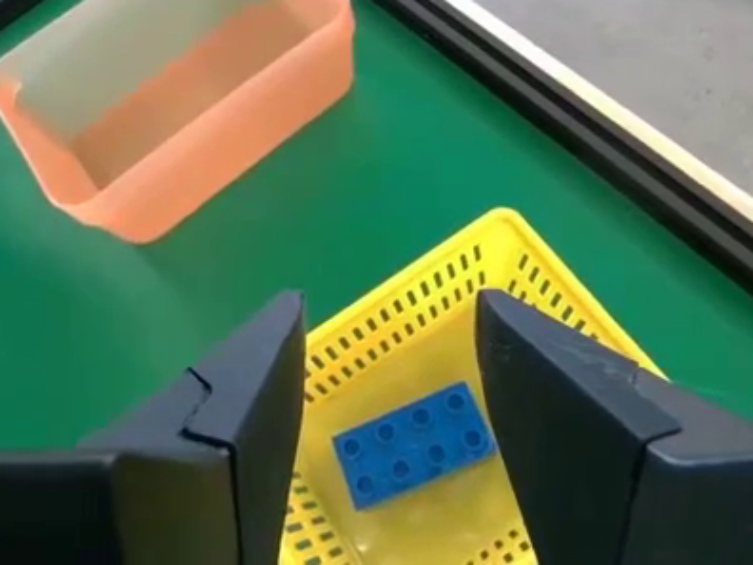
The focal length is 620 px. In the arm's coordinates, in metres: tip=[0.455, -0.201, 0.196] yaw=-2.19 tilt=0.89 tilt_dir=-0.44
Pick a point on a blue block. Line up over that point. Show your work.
Blue block: at (411, 440)
Spot straight below the gripper: (465, 468)
Error right in the picture ≈ -0.022 m
Error up in the picture ≈ 0.012 m
Picture right, in the arm's axes = (cos(yaw), sin(yaw)) = (cos(-2.19), sin(-2.19)) = (-0.580, -0.814)
Picture up, in the arm's axes = (-sin(yaw), cos(yaw)) = (0.814, -0.580)
Move = error right · picture right + error up · picture up = -0.022 · (-0.580, -0.814) + 0.012 · (0.814, -0.580) = (0.023, 0.011) m
Target = tip + move = (0.455, -0.201) + (0.023, 0.011) = (0.478, -0.190) m
Distance to move = √(0.023² + 0.011²) = 0.025 m
Lined up already (within 0.02 m)? 0.025 ≥ 0.02, so no
